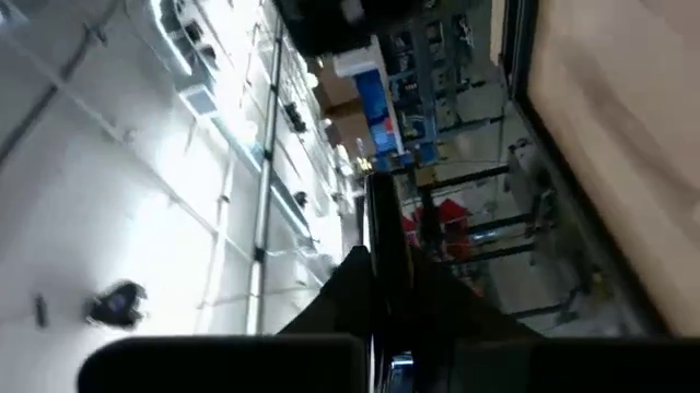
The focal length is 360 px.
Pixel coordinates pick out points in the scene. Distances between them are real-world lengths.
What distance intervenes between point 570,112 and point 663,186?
0.594 feet

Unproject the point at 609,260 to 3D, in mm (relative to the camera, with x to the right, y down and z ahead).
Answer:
(323, 76, 441)

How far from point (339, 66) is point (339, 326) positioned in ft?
10.44

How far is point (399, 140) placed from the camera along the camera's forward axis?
11.972ft

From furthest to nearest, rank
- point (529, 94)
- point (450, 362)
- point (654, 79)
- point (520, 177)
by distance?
1. point (520, 177)
2. point (529, 94)
3. point (654, 79)
4. point (450, 362)

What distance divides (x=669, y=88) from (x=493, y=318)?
1.219 feet

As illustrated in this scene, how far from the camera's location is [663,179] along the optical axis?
0.34 metres

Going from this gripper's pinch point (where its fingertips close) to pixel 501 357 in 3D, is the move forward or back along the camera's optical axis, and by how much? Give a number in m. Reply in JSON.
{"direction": "back", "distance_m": 0.068}

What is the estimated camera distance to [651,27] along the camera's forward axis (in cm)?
31.4

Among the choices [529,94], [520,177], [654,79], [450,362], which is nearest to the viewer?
[450,362]

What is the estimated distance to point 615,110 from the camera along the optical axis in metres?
0.39

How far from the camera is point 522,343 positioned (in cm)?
3.7

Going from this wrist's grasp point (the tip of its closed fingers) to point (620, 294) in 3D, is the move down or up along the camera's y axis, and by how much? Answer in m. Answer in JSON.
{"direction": "down", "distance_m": 0.096}

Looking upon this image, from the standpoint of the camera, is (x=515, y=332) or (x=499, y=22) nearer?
(x=515, y=332)

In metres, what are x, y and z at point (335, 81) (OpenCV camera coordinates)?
(-0.165, -1.090, 3.248)

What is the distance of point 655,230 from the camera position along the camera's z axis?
1.205ft

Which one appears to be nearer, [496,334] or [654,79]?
[496,334]

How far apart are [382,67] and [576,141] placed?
2757 millimetres

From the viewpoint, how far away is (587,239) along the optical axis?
18.75 inches

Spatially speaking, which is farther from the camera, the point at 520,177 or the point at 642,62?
the point at 520,177

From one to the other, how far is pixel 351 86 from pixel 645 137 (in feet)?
10.23

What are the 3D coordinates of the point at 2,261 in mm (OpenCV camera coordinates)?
(-1589, 280, 1592)

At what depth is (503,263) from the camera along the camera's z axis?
3.57 metres

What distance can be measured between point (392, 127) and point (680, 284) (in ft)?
10.99

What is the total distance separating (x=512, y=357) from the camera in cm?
3.9

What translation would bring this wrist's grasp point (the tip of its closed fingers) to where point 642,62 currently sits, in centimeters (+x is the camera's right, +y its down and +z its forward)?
(26.4, -14.9, 22.2)

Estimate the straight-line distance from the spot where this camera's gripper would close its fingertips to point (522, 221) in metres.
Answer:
3.42
